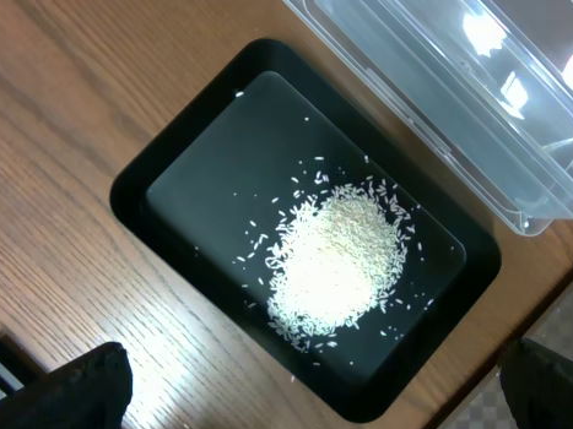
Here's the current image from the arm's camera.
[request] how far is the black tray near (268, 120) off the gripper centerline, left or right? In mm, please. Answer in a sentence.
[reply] Compared with the fingertips, the black tray sits off to the side by 40 millimetres left.
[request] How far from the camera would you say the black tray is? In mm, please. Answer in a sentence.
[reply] The camera sees the black tray at a depth of 348 millimetres.
